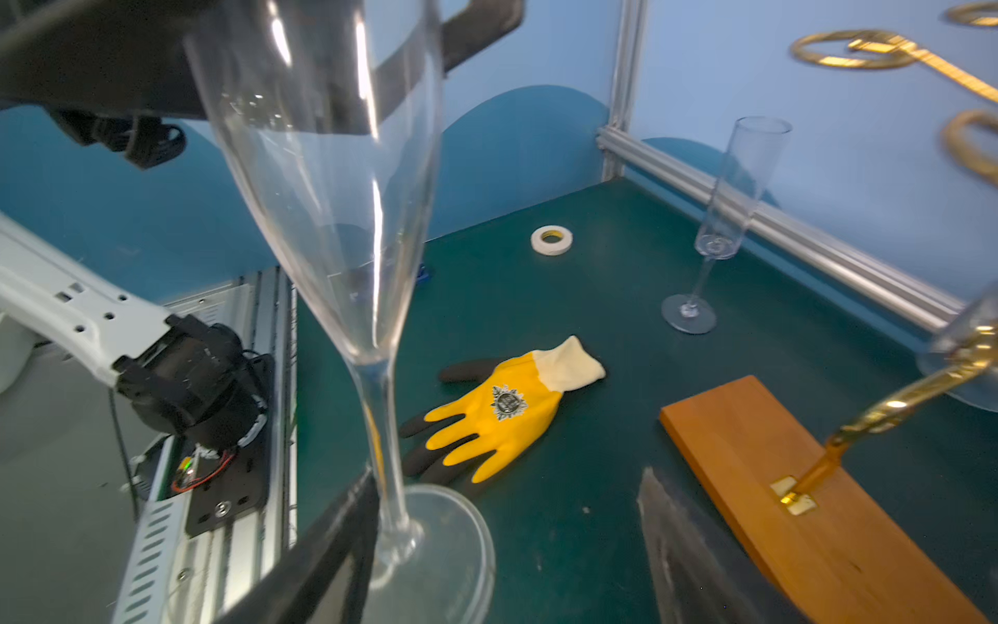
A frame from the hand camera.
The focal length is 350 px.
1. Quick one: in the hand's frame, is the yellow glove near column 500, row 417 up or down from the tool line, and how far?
Down by 0.199 metres
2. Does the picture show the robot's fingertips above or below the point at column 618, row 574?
Above
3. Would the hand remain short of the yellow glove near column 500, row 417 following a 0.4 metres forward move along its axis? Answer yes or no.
No
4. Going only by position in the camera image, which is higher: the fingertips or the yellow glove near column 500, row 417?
The yellow glove near column 500, row 417
